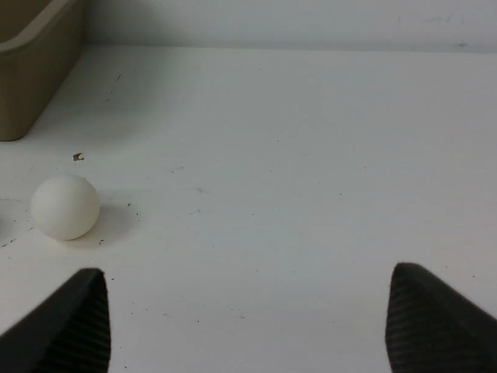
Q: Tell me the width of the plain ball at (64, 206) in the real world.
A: ~41 mm
